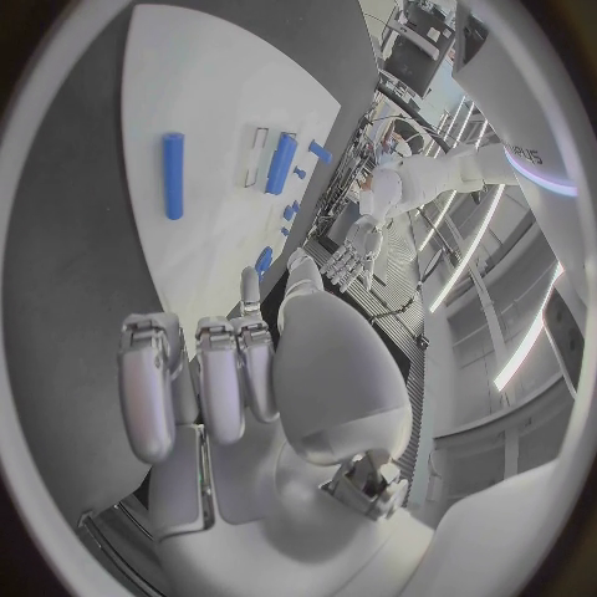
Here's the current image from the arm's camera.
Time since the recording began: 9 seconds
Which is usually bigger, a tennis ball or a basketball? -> A basketball
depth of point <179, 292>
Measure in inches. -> 6.8 inches
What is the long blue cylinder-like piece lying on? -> The long blue piece is lying on the white board.
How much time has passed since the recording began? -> 9 seconds have passed since the recording began.
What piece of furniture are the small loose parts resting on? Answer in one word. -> Table
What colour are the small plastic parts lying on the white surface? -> Bright blue
